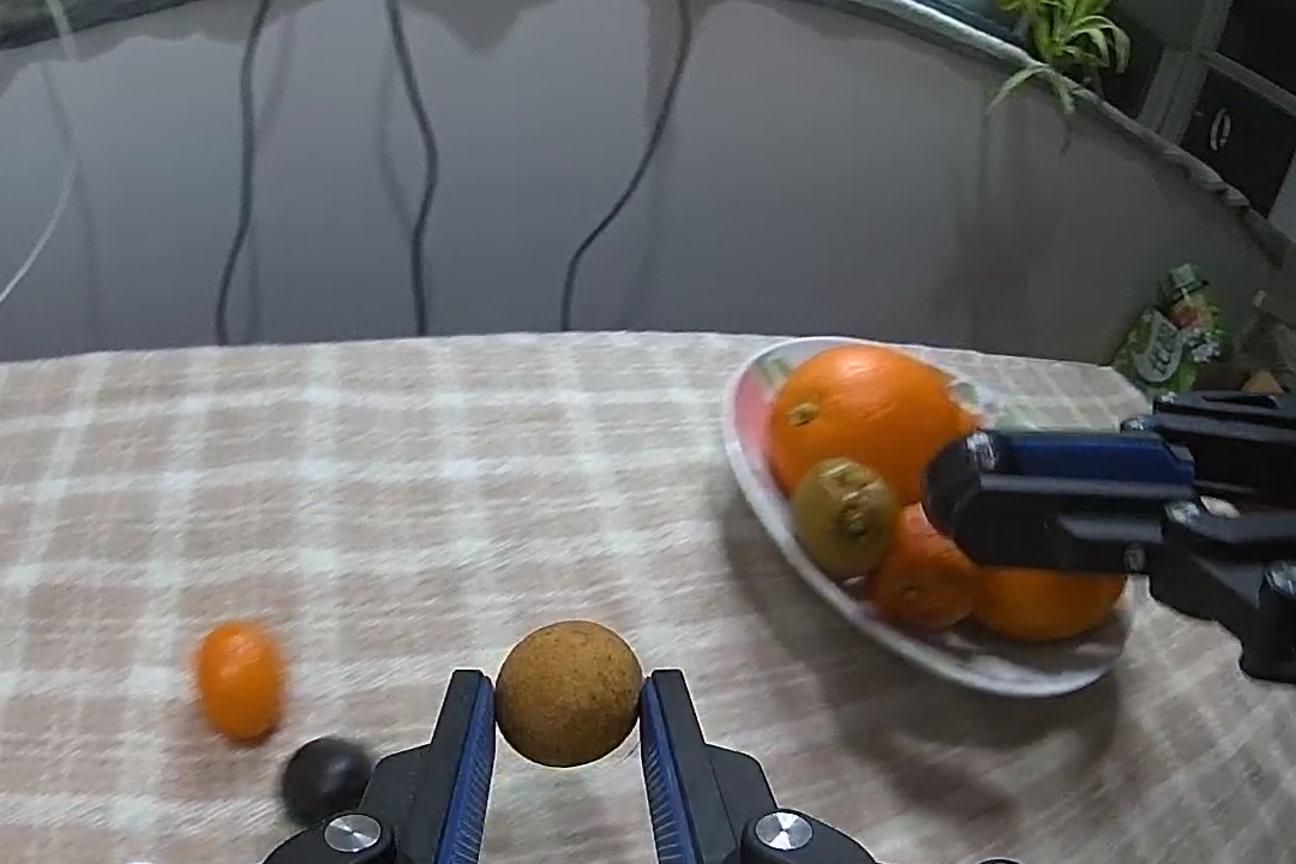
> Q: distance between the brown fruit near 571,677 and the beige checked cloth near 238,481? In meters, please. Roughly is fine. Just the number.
0.16
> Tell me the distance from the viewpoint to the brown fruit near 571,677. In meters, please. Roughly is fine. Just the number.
0.12
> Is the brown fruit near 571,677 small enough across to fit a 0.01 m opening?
No
